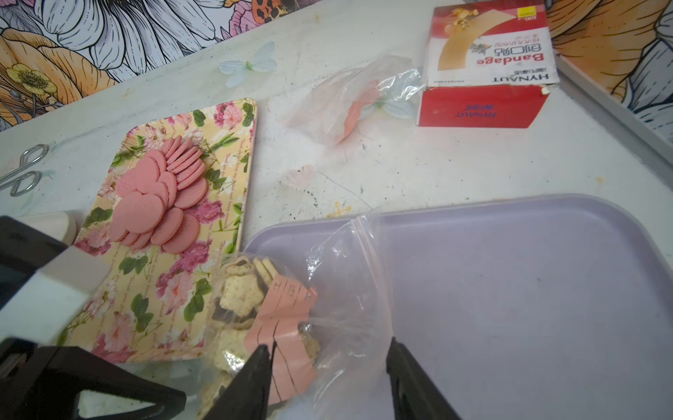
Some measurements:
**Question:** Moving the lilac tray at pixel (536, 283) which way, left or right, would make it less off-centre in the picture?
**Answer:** Left.

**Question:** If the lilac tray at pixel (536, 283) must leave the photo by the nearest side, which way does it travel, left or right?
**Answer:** Right.

